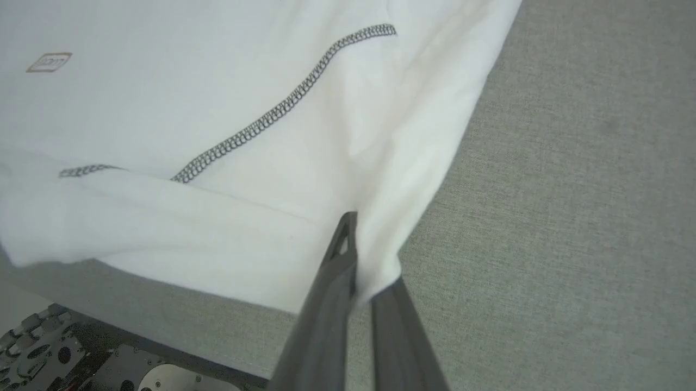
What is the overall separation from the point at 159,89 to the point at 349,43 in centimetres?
12.1

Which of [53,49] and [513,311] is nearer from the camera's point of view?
[513,311]

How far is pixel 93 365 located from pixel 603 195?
61.8 centimetres

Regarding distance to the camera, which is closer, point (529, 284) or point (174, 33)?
point (529, 284)

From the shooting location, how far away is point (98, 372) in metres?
0.375

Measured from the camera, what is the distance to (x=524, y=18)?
0.579ft

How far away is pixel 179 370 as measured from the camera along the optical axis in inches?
13.90

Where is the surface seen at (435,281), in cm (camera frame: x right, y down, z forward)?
(4.9, 4.8, 14.6)

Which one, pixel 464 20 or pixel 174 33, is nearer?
pixel 464 20

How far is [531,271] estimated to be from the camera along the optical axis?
149mm

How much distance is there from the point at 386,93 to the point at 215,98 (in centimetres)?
10.2

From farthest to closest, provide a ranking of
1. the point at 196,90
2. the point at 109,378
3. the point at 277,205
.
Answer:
the point at 109,378 > the point at 196,90 > the point at 277,205

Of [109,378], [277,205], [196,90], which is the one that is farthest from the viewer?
[109,378]

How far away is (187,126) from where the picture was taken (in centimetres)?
15.8

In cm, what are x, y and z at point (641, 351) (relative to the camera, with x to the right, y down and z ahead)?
(15.7, 8.4, 13.2)

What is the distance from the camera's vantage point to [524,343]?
14.2cm

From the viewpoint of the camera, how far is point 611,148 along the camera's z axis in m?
0.157

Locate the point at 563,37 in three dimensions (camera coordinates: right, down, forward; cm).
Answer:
(14.4, -10.4, 17.1)

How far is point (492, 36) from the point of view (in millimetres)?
137

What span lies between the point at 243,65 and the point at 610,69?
23.4 centimetres

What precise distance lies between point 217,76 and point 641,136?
264mm

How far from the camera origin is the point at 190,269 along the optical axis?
0.131 metres

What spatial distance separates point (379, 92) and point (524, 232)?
0.114 m
